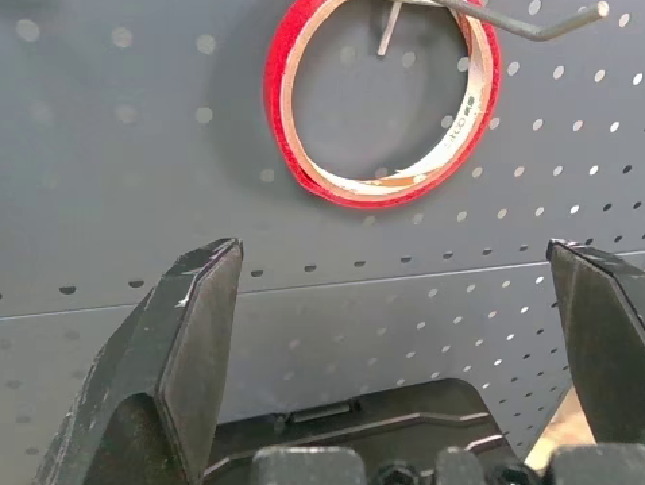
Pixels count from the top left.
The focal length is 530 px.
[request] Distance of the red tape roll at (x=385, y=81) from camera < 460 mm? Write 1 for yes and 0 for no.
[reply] 1
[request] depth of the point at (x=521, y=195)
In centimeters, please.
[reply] Estimated at 26.2 cm.
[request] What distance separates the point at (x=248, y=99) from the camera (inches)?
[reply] About 7.4 in from the camera.
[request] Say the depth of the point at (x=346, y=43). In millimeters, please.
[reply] The camera is 186 mm from the point at (x=346, y=43).
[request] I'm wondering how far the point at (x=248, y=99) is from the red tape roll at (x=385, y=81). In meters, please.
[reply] I get 0.052 m.
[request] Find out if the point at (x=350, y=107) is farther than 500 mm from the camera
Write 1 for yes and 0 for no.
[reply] 0
